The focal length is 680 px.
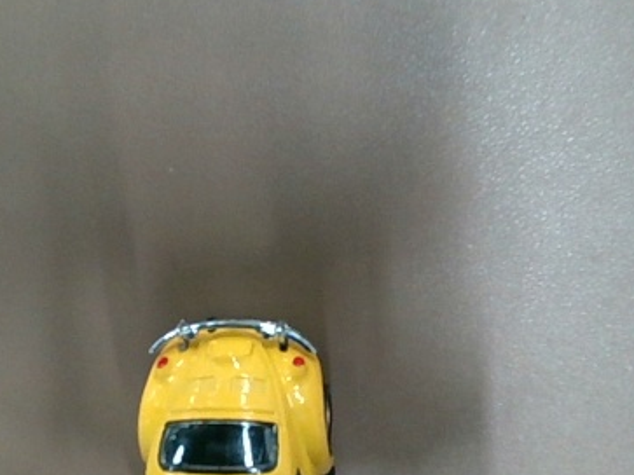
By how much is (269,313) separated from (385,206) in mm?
38

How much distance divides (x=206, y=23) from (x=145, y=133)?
2.9 centimetres

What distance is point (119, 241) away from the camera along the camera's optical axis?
165mm

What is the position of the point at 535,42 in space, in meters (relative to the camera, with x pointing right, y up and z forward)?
(0.047, 0.042, 0.152)

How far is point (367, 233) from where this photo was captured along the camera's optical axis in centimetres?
16.0

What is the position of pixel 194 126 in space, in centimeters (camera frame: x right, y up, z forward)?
(-2.9, 2.6, 16.0)

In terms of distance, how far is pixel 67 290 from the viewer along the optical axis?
168mm

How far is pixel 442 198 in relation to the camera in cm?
15.8

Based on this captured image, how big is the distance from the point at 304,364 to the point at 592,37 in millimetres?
94

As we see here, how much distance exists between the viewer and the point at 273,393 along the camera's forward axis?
143 millimetres

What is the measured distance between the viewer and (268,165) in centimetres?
16.0

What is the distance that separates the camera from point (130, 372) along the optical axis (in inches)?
6.68

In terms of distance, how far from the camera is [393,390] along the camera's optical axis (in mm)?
165

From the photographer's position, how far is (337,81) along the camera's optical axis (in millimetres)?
156

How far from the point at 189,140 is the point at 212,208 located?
1.7cm

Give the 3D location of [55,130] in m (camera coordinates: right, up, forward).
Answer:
(-0.064, 0.026, 0.163)

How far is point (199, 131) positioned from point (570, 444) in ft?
0.379

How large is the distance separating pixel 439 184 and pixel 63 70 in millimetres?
93
